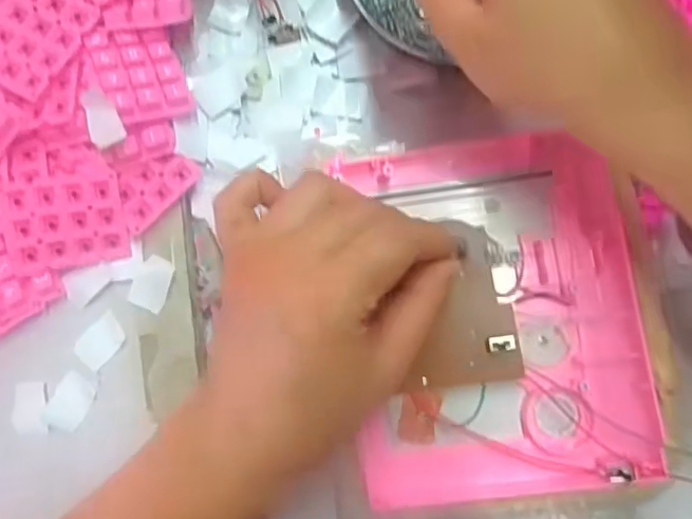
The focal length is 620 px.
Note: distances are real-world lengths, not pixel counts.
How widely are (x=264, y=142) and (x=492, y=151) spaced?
126 mm

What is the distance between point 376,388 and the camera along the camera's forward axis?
24.6 cm

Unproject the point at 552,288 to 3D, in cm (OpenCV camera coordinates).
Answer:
(9.8, 1.3, 30.5)

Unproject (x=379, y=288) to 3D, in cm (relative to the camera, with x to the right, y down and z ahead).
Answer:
(1.2, 1.0, 22.9)

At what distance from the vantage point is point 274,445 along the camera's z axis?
0.767 ft

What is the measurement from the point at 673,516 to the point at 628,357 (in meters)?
0.090

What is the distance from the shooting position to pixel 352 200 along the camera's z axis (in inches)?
9.95

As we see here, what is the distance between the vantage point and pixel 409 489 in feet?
0.985

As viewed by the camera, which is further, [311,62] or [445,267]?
[311,62]

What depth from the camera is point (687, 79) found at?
0.670 ft

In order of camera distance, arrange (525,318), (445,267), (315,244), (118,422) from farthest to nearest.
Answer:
1. (118,422)
2. (525,318)
3. (445,267)
4. (315,244)

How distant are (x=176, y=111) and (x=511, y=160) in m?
0.176

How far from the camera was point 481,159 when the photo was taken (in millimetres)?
303

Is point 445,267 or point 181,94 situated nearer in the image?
point 445,267

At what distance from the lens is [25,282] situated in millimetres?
322

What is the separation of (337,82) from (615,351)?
19.7cm

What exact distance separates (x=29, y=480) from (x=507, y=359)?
25.5 centimetres

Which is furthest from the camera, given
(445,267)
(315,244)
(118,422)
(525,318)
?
(118,422)

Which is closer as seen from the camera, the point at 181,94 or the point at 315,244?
the point at 315,244

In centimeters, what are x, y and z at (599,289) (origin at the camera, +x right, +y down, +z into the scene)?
(11.9, 1.3, 30.1)

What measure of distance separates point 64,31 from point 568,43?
255 mm

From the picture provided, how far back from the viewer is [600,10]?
0.192 m

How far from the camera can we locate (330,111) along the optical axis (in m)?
0.341
